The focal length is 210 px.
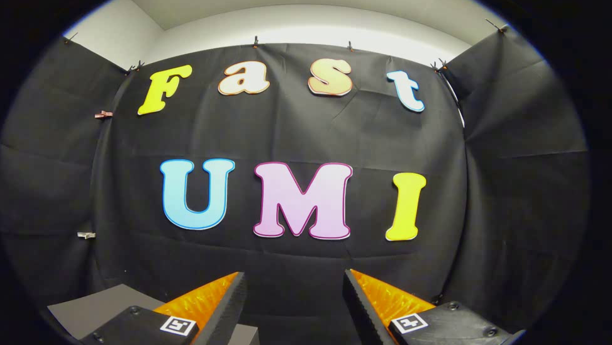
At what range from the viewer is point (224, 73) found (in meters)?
0.607

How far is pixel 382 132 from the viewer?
573 mm

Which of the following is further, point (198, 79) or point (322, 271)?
point (198, 79)

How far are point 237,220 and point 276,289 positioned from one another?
251 mm

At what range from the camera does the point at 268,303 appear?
475mm

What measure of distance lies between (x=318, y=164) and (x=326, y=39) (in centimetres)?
60.1

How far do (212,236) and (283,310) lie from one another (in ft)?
1.076

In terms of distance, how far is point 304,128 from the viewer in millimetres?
562

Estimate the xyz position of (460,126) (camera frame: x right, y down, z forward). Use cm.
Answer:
(58.7, -22.1, 60.7)

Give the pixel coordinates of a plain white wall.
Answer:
(303, 21)

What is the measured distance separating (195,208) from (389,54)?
0.957 meters

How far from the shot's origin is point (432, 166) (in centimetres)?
56.4

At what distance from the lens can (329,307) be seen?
18.63 inches

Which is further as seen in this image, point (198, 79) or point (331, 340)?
point (198, 79)

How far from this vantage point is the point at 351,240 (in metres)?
0.512

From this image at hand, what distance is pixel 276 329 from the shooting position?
0.453 m

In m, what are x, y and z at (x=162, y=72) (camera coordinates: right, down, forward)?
(-0.588, -0.514, 0.611)
